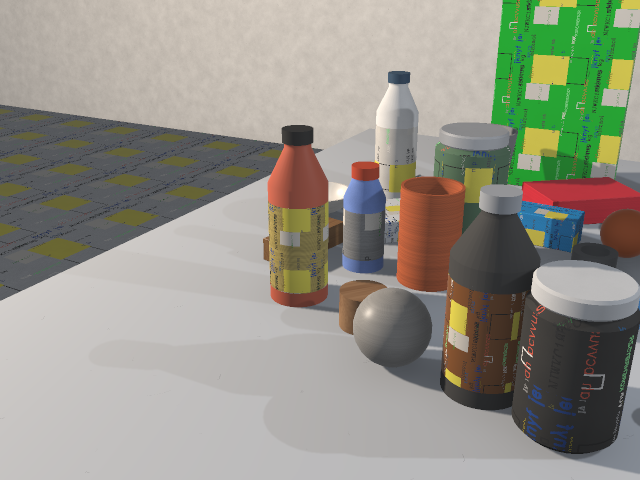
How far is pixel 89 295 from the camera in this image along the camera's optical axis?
0.721m

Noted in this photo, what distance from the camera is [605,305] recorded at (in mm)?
446

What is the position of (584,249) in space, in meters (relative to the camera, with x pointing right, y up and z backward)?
(0.302, -0.011, -0.800)

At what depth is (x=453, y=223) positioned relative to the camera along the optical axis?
27.87 inches

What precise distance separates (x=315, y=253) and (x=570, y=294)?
28.2 centimetres

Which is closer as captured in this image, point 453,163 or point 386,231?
point 453,163

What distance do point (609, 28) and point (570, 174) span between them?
20.8 centimetres

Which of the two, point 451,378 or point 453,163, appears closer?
point 451,378

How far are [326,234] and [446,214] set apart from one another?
12.2 cm

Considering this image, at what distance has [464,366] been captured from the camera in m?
0.534

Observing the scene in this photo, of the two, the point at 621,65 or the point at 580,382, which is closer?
the point at 580,382

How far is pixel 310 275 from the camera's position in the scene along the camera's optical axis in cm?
68.7

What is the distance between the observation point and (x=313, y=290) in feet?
2.281

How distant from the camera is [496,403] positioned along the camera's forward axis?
0.538 metres

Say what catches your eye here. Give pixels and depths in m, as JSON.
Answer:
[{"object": "bottle", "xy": [396, 135], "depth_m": 0.959}, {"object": "mug", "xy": [428, 231], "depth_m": 0.706}]

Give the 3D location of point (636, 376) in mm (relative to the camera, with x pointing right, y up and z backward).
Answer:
(264, -114, -585)

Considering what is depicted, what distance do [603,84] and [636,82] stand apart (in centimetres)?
218.0

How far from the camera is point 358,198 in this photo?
29.29 inches
